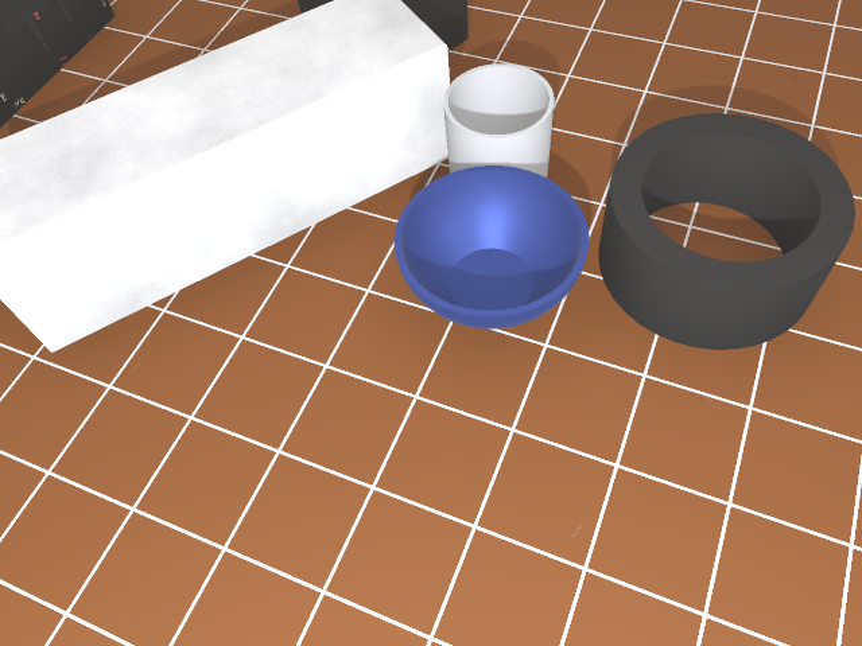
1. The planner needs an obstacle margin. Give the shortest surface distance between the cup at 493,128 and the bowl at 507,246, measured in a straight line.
0.2 inches.
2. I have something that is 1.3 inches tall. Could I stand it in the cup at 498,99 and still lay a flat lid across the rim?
Yes.
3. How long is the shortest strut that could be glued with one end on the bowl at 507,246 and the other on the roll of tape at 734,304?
0.4 inches.
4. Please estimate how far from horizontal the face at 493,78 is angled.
90 degrees.
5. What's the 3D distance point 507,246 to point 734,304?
4.5 inches.
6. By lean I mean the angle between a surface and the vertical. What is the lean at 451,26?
0 degrees.
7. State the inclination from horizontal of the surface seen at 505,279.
0 degrees.
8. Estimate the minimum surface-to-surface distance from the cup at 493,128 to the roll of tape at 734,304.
1.6 inches.
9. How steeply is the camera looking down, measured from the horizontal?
57 degrees.
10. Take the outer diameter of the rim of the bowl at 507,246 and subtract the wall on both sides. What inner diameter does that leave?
3.2 inches.
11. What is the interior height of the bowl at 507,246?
1.4 inches.
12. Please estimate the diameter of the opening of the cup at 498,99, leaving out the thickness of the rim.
2.0 inches.
